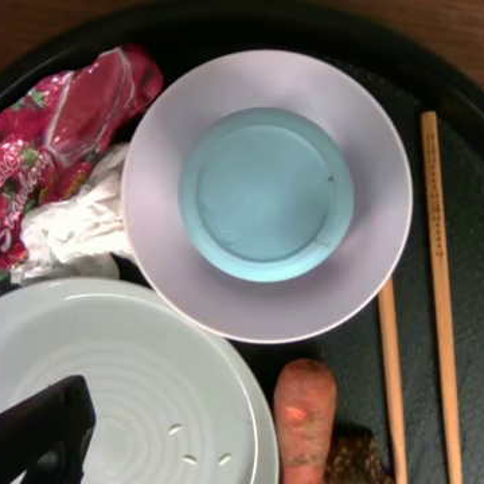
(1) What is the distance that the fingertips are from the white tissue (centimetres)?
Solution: Roughly 15.3 centimeters
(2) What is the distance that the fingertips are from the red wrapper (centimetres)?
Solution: Roughly 19.3 centimeters
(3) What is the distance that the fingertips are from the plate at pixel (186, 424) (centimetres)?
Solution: Roughly 15.8 centimeters
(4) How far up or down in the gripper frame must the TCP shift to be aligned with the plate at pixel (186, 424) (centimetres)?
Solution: 11.2 centimeters down
